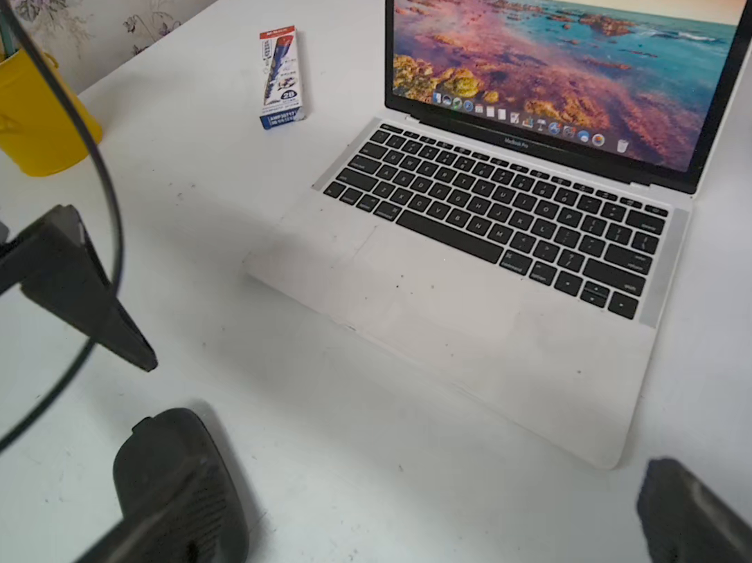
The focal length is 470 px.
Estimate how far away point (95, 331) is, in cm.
19.3
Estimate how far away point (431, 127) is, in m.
0.47
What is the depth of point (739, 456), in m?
0.26
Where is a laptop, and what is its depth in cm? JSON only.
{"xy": [484, 235], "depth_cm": 37.8}
